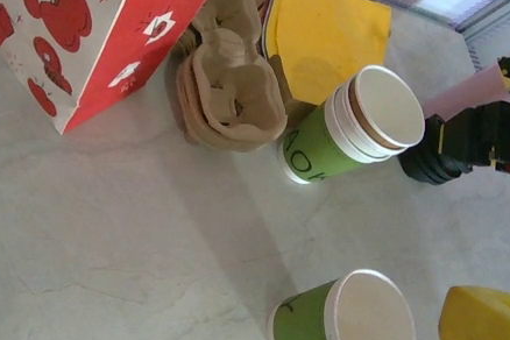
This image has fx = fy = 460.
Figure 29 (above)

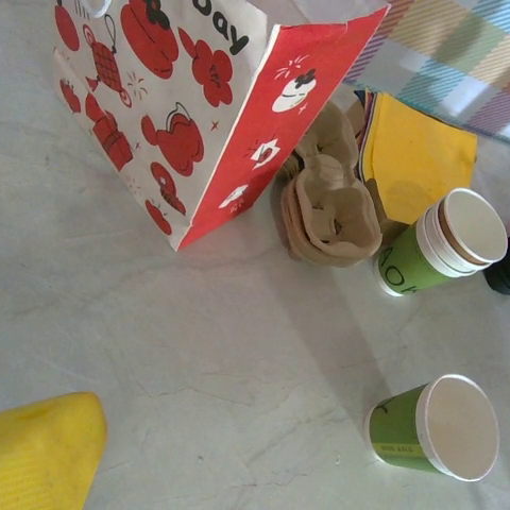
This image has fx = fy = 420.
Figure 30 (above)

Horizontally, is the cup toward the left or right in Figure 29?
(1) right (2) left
(1)
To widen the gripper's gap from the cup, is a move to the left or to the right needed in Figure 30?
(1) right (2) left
(2)
